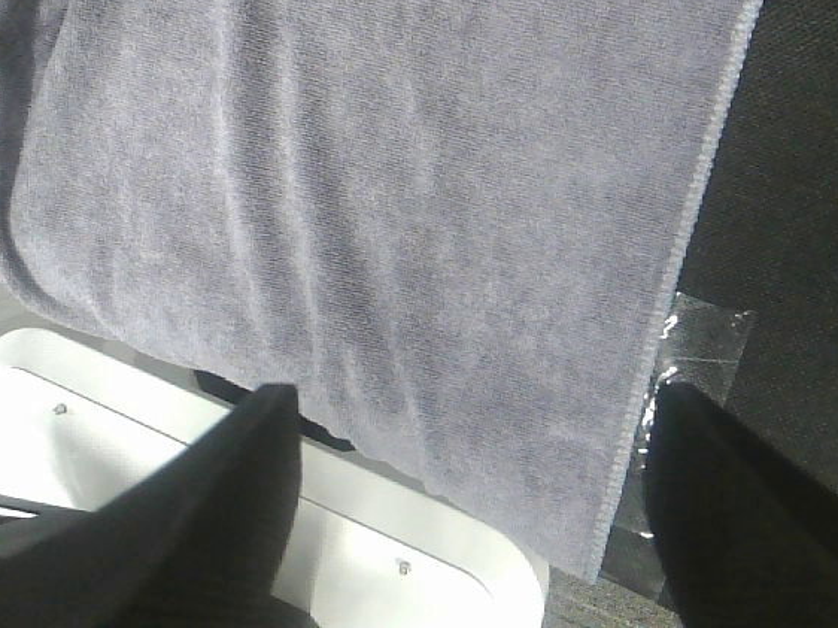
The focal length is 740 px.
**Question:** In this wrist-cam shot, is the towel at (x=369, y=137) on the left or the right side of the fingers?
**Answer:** Confirmed: left.

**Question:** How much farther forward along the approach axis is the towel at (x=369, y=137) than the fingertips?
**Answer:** The towel at (x=369, y=137) is 18.3 centimetres ahead.

